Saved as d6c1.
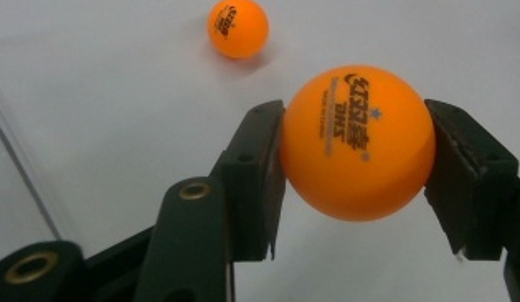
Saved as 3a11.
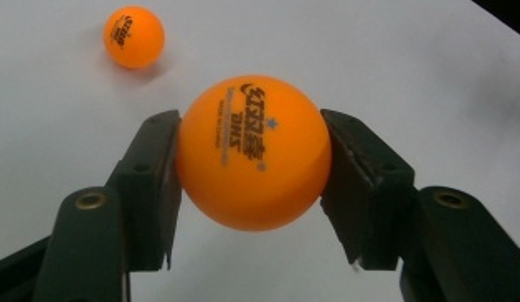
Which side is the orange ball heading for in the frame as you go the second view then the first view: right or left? right
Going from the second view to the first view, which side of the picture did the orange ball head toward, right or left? right
